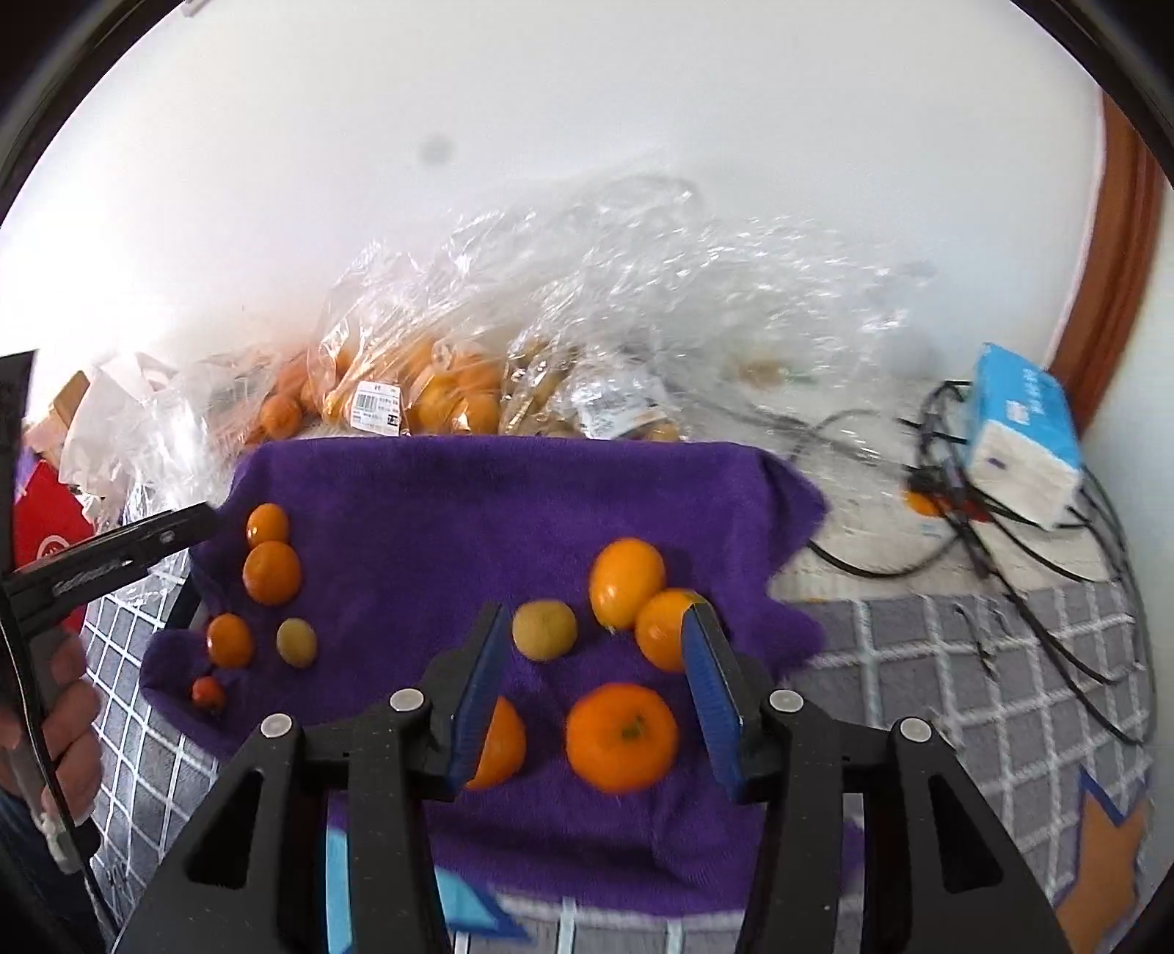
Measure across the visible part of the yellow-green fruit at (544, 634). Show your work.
Actual size ≈ 2.7 cm
Opposite edges: (544, 600), (544, 662)
Apparent size = 662 - 600 = 62 px
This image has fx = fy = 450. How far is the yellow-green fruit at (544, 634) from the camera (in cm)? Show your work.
Distance = focal length * actual size / apparent size = 450 * 2.7 / 62 = 19.6 cm
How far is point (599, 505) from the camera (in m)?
0.24
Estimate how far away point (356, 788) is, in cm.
5.0
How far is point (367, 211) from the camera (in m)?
0.28
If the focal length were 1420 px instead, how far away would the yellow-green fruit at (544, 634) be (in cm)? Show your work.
Distance = focal length * actual size / apparent size = 1420 * 2.7 / 62 = 61.8 cm
